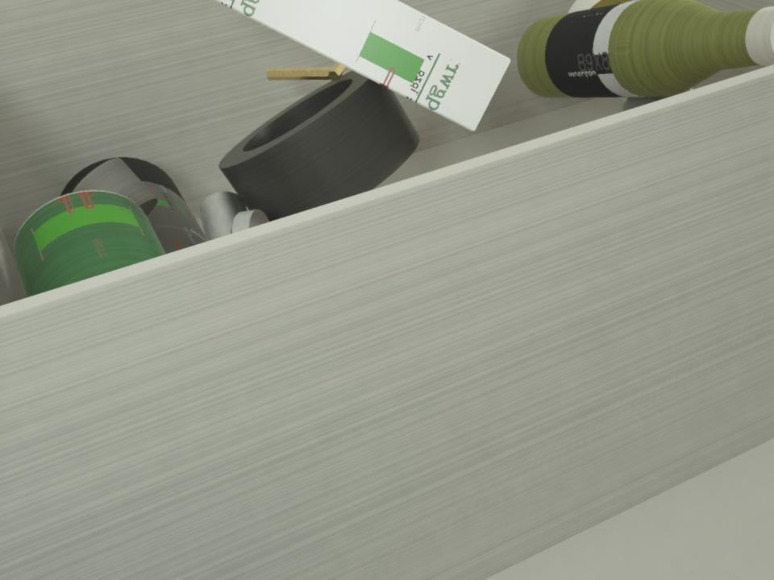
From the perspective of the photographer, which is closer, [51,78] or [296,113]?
[296,113]

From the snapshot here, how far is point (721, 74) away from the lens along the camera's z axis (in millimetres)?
722

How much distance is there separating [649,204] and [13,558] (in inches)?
9.77

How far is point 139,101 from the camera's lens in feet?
1.99

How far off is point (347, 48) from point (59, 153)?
12.35 inches

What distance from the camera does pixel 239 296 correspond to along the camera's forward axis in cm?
25.0

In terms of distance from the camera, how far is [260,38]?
2.043ft

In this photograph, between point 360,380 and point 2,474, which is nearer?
point 2,474

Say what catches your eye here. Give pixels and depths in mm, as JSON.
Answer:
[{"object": "hex key", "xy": [306, 73], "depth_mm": 519}, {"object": "bottle", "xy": [641, 48], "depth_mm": 497}]

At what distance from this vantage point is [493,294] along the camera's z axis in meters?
0.30

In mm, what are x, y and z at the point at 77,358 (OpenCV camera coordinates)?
(-87, 20, 237)

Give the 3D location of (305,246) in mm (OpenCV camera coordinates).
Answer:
(-24, -13, 251)

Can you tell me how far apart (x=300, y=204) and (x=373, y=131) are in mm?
56

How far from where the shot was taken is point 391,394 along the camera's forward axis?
30.1 centimetres

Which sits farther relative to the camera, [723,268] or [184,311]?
[723,268]

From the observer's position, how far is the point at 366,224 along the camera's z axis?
25.7 cm

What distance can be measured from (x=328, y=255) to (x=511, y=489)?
0.16 metres

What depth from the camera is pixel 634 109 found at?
287mm
